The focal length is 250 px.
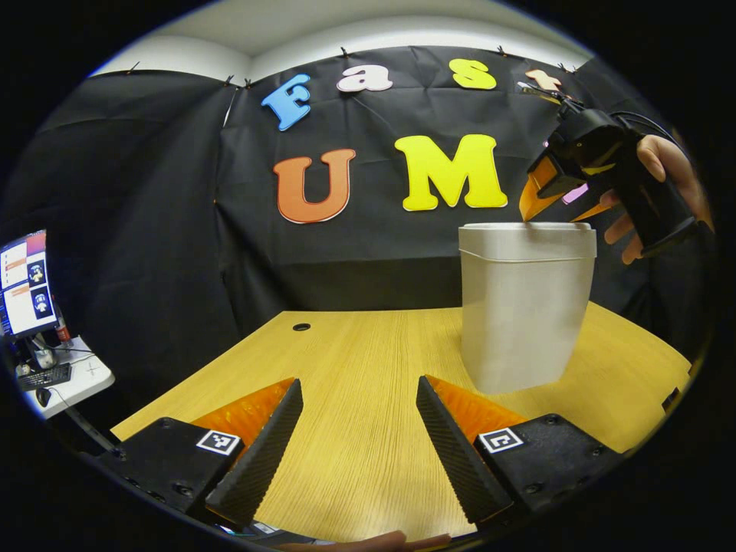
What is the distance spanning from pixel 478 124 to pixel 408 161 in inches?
13.77

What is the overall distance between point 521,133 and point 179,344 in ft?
5.081

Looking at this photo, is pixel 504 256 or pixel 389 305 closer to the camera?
pixel 504 256

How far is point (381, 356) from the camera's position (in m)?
0.501

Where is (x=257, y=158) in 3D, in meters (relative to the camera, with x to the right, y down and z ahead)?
(-0.408, -0.508, 0.758)

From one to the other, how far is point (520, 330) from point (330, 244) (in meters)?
0.633

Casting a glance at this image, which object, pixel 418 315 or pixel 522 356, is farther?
pixel 418 315

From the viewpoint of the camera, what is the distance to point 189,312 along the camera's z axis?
68.1 cm

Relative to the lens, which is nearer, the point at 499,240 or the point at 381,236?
the point at 499,240

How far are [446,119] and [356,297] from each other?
798mm

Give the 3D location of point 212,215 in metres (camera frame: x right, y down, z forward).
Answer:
(-0.586, -0.266, 0.772)

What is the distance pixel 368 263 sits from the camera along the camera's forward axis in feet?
2.540

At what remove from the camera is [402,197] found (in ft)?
2.440

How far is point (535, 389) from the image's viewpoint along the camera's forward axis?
0.954 feet

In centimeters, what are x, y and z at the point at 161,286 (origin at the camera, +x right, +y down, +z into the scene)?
(-66.8, 3.0, 58.6)

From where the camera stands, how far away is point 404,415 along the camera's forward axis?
1.027ft

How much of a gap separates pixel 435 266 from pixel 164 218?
921 mm

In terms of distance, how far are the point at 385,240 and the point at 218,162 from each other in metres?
0.768

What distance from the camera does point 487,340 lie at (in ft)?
1.002

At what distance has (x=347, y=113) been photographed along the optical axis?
713 mm

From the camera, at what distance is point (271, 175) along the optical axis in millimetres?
767
